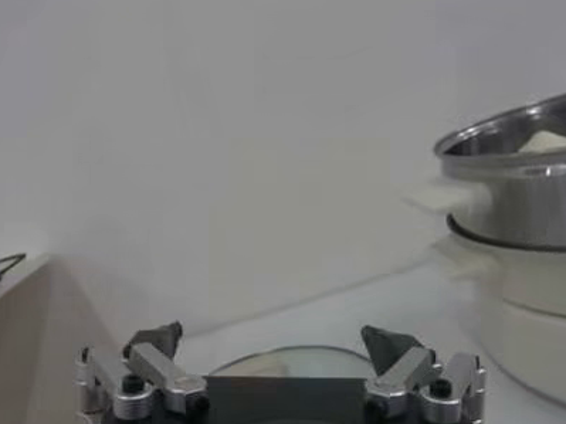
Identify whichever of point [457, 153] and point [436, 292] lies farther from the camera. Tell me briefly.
Of point [457, 153] and point [436, 292], the more distant from the viewpoint is point [436, 292].
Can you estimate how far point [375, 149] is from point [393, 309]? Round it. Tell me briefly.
Point [393, 309] and point [375, 149] are 24 centimetres apart.
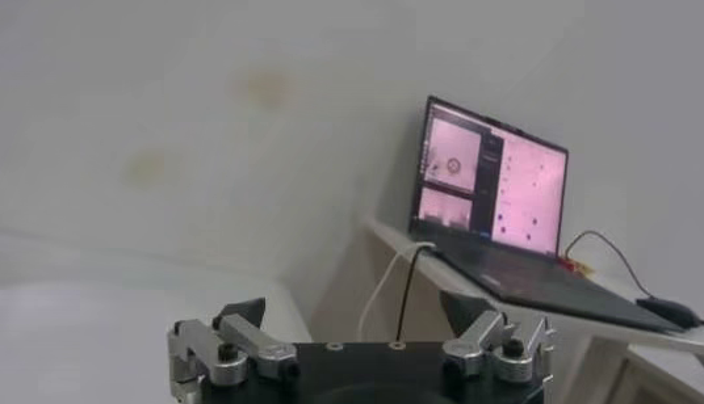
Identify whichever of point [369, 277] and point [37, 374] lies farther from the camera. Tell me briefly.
Of point [369, 277] and point [37, 374], the more distant from the viewpoint is point [369, 277].
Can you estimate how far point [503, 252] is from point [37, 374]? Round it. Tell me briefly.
Point [37, 374] and point [503, 252] are 70 centimetres apart.
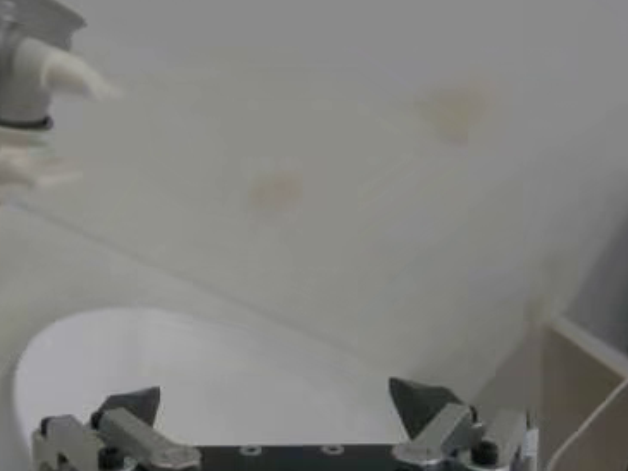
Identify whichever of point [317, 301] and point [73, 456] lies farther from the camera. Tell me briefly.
Of point [317, 301] and point [73, 456], the more distant from the viewpoint is point [317, 301].
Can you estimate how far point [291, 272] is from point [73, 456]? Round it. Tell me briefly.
Point [73, 456] and point [291, 272] are 56 centimetres apart.
